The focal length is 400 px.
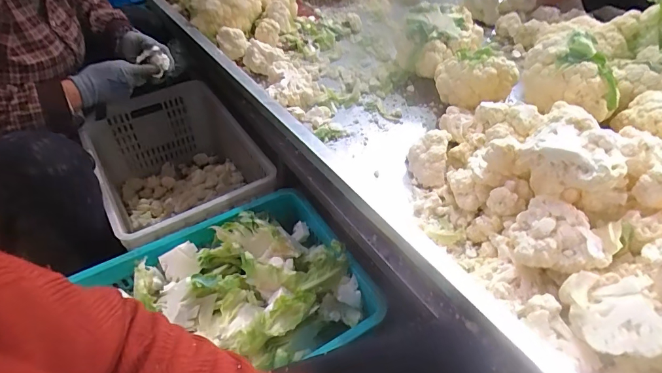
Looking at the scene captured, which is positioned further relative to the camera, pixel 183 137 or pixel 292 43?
pixel 183 137

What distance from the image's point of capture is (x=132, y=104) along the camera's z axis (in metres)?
1.08

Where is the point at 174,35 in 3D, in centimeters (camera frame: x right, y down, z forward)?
(-42.7, -41.1, 109.2)

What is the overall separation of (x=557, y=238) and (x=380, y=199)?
0.26 m

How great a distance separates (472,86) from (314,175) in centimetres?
37.0

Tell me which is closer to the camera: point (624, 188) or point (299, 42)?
point (624, 188)

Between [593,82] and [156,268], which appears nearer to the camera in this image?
[593,82]

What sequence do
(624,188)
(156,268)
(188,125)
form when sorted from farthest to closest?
(188,125), (156,268), (624,188)

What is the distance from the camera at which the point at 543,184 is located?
53.8cm

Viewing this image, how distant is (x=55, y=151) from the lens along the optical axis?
65.7 cm

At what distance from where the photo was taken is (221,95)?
1.04 meters

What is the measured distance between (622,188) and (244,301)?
0.58 m

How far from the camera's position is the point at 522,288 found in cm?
51.5

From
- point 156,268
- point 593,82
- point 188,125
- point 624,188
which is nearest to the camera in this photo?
point 624,188

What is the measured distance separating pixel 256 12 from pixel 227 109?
252 mm

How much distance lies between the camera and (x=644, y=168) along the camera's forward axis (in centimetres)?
50.7

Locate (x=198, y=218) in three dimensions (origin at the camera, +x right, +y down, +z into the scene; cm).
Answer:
(-26.7, 6.5, 80.6)

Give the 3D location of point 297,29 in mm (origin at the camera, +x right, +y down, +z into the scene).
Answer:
(-93, -434, 1105)

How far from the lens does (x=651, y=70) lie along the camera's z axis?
74.0cm

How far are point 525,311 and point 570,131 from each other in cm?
23.5

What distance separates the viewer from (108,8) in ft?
3.29

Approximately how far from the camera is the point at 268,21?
1.00 m

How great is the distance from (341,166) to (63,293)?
0.48 meters
